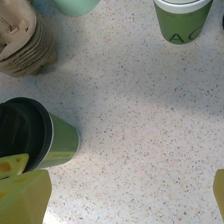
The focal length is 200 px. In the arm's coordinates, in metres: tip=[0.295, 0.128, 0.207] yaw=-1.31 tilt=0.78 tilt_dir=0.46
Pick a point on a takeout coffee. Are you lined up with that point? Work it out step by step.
Takeout coffee: at (61, 144)
Going straight down, the gripper lands at: (157, 170)
Gap right in the image ≈ -0.112 m
Gap up in the image ≈ 0.032 m
Image right, in the arm's axes = (cos(yaw), sin(yaw)) = (cos(-1.31), sin(-1.31)) = (0.258, -0.966)
Image up, in the arm's axes = (-sin(yaw), cos(yaw)) = (0.966, 0.258)
Move = gap right * image right + gap up * image up = -0.112 * (0.258, -0.966) + 0.032 * (0.966, 0.258) = (0.002, 0.116) m
Goal = tip + move = (0.295, 0.128) + (0.002, 0.116) = (0.297, 0.244) m
Length of the move = sqrt(0.002^2 + 0.116^2) = 0.116 m
Lined up (within 0.02 m)? 0.116 >= 0.02, so no
